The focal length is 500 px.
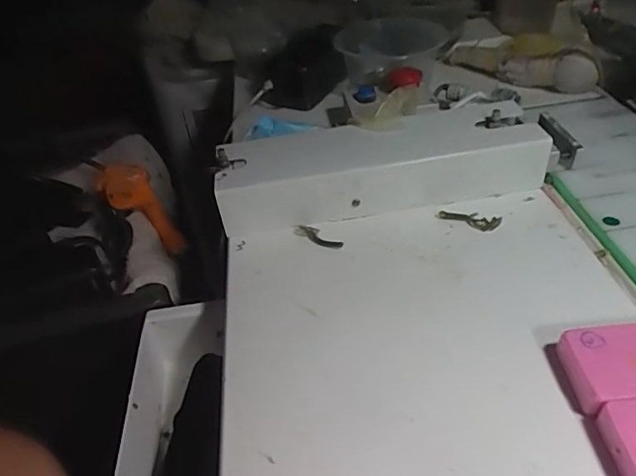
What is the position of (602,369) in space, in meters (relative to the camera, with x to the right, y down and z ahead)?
(0.145, 0.067, 0.258)

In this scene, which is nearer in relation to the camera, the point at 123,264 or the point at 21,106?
the point at 123,264

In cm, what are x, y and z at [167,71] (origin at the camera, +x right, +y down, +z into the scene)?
(-25.0, -27.9, 84.0)

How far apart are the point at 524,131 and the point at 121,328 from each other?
38.2 centimetres

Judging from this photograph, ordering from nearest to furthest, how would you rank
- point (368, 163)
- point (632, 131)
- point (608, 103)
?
point (368, 163), point (632, 131), point (608, 103)

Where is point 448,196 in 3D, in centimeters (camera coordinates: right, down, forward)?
(10.4, -3.3, 40.1)

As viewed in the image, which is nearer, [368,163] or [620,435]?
[620,435]

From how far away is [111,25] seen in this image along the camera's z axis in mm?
842

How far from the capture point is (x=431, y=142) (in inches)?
15.71

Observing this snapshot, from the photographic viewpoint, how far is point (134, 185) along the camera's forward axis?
1.804 ft

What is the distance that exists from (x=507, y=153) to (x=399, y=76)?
0.451 feet

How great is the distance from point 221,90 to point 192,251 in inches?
11.29

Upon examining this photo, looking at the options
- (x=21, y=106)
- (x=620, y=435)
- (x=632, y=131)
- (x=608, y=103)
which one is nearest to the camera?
(x=620, y=435)

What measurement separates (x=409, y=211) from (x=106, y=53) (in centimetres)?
75.0

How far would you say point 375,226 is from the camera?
0.401 m

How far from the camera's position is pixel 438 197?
40.0 cm

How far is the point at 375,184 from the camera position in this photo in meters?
0.383

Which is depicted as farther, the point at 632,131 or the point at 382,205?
the point at 632,131

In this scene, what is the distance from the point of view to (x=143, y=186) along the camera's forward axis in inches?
21.70

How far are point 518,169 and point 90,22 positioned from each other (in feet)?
2.622

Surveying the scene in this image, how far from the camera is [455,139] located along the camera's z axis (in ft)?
1.298

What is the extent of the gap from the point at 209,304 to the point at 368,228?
0.465 feet

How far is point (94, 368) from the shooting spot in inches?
19.96
